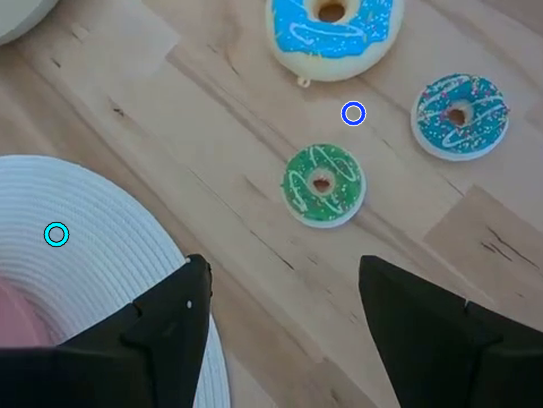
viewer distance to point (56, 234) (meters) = 0.27
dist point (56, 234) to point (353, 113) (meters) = 0.23
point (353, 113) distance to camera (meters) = 0.24
